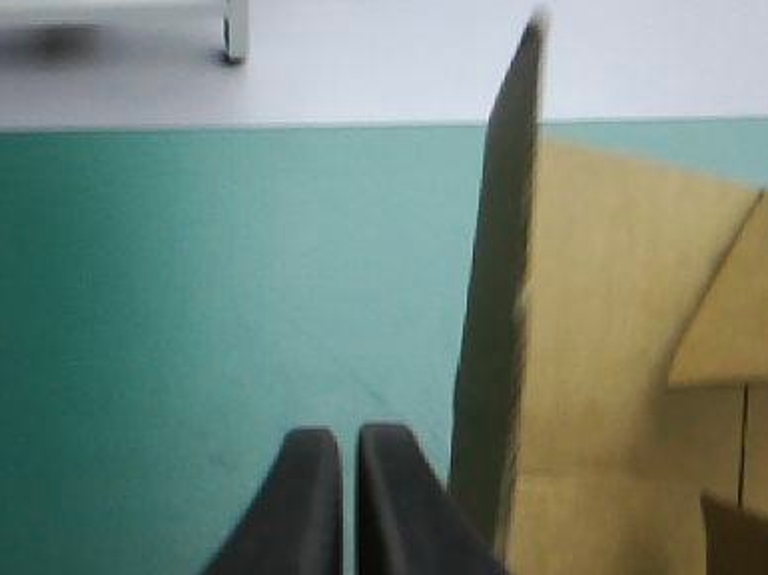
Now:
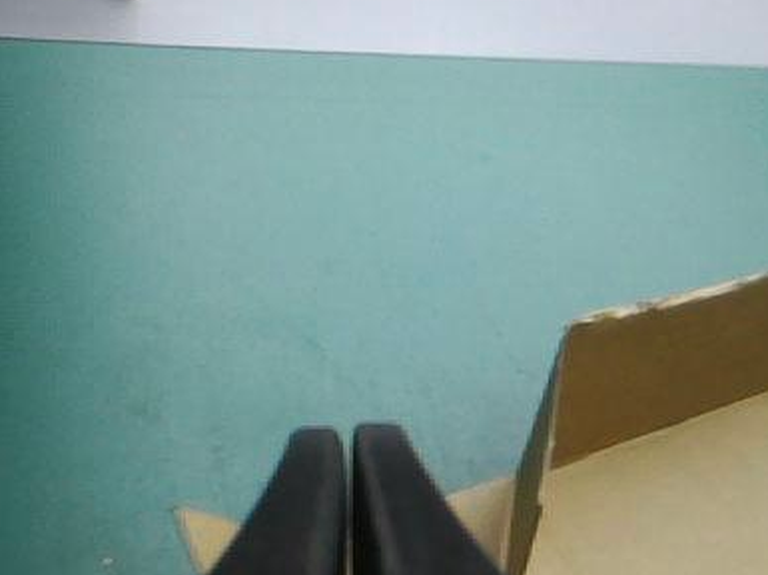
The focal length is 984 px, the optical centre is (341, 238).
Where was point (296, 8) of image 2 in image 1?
[397, 69]
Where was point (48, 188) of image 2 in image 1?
[144, 260]
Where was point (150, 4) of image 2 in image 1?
[259, 74]
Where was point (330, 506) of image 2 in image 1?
on the gripper
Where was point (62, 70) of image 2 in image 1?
[158, 152]
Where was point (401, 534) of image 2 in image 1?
on the gripper
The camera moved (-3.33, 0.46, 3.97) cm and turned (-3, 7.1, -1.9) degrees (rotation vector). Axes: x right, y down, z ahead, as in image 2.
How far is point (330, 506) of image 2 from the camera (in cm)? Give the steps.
Same point in image 1: it moves with the camera, so can't triangulate
Depth ≈ 9.5 cm
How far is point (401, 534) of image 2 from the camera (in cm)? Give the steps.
Same point in image 1: it moves with the camera, so can't triangulate
Depth ≈ 9.0 cm
